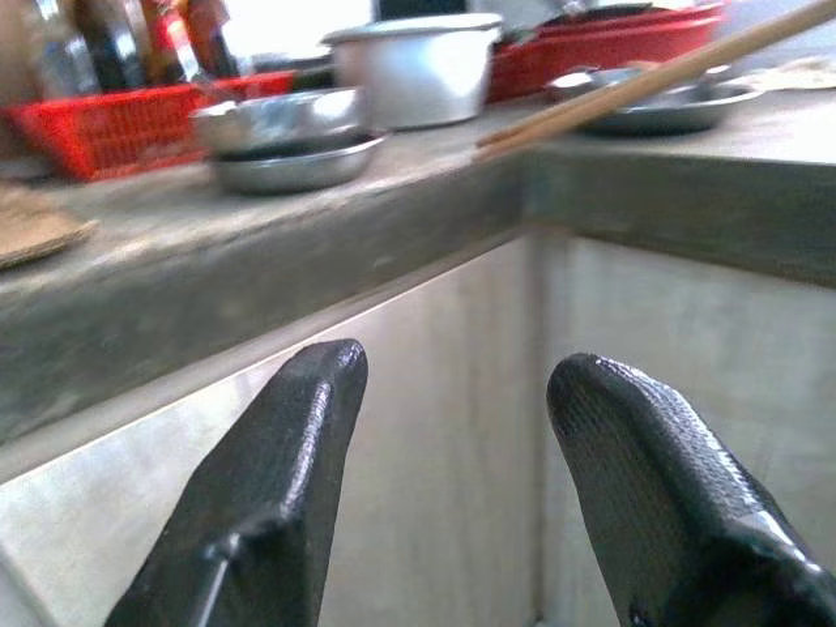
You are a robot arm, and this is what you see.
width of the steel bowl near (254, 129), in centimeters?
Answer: 3.4 cm.
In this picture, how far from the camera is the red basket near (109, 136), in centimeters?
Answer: 56.1 cm.
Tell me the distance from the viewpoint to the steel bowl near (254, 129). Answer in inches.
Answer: 15.4 in.
